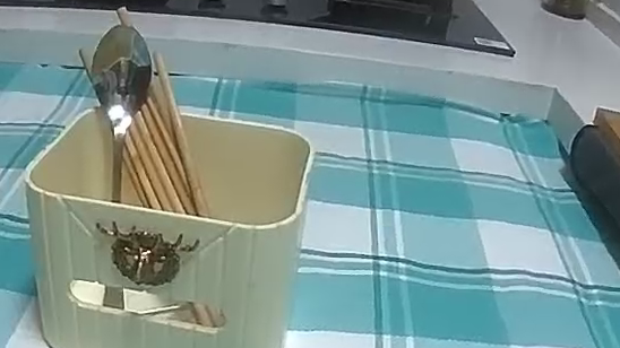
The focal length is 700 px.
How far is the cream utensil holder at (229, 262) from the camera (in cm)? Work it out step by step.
Physical size ≈ 15.3 cm
Edge pixels: (29, 225), (297, 264)
Apparent size = √((297 - 29)² + (264 - 225)²) = 271 px
Distance from the camera = focal length × physical size / apparent size = 700 × 15.3 / 271 = 39.5 cm
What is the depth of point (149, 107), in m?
0.46
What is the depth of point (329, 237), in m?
0.57
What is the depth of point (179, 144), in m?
0.46
